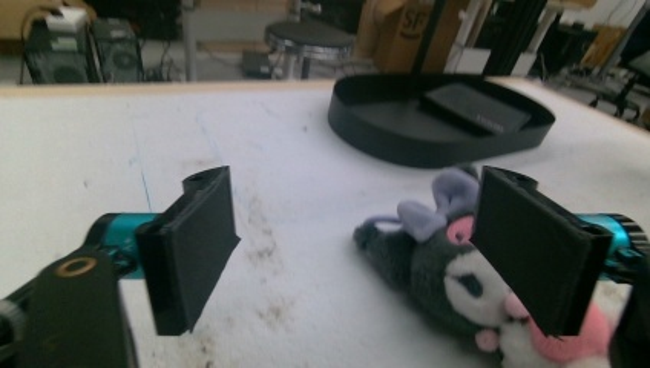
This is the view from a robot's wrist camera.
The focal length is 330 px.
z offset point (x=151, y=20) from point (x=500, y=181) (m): 1.9
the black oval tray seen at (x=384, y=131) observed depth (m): 0.3
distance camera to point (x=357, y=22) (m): 2.6
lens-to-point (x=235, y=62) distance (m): 2.2
